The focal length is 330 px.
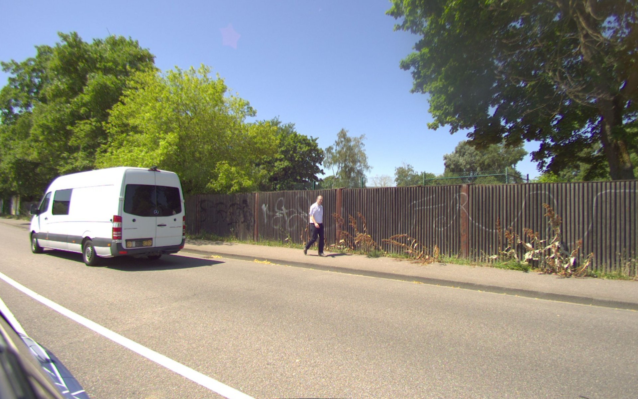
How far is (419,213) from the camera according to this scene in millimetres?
9655

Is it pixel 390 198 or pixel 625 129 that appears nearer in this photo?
pixel 390 198

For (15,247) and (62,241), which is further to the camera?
(15,247)

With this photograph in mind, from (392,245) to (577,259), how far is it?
4.43 metres

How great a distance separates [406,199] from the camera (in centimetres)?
989

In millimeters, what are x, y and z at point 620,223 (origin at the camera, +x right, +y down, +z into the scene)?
(6605, 535, 7152)

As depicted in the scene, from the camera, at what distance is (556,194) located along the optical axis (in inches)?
307

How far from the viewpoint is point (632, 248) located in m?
7.05

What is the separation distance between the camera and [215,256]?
11.1 m

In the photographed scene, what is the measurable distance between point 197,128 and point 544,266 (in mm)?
15357

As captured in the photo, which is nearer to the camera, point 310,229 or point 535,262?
point 535,262

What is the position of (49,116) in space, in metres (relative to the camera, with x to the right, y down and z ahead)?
(-15.97, -4.80, 19.97)

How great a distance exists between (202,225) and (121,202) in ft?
6.56

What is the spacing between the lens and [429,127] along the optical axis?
15.2 m

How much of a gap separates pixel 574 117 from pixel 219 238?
665 inches

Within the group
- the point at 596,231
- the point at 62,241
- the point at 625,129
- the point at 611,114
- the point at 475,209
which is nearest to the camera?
the point at 596,231

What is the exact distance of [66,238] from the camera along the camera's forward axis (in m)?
9.69

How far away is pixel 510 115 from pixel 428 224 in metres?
8.61

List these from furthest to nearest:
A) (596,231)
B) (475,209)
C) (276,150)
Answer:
1. (276,150)
2. (475,209)
3. (596,231)

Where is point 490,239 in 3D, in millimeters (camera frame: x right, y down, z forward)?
(4551, 1024, 8541)

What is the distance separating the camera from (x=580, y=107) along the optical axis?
48.5 ft

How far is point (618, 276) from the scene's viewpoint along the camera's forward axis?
6.85 m

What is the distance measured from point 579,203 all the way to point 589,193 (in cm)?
28
